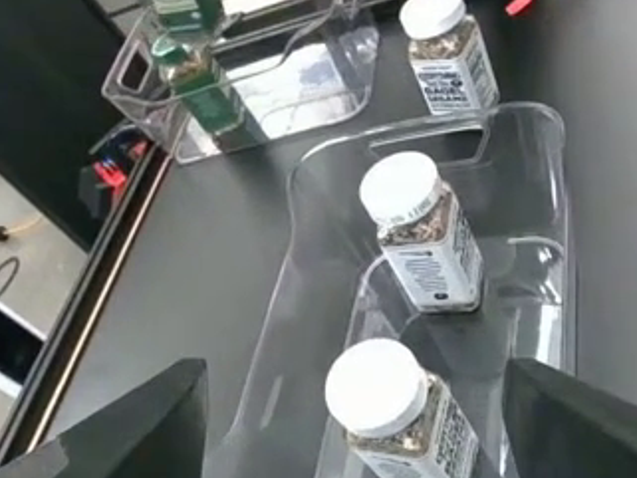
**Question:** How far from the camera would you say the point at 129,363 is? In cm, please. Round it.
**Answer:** about 53 cm

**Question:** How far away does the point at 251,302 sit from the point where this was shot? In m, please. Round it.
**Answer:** about 0.51 m

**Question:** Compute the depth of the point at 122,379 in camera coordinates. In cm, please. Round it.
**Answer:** about 52 cm

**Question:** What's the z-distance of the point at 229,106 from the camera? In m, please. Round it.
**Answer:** about 0.62 m

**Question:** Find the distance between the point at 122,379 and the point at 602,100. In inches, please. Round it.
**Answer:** about 17 in

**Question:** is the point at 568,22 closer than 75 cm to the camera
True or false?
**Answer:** true

